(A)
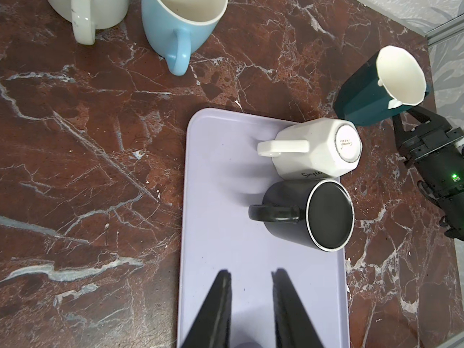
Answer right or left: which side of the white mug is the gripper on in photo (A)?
left
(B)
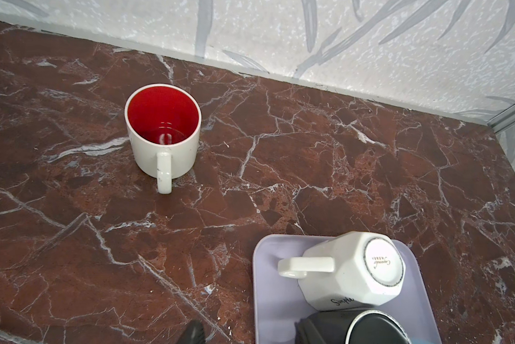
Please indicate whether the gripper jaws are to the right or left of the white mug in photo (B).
right
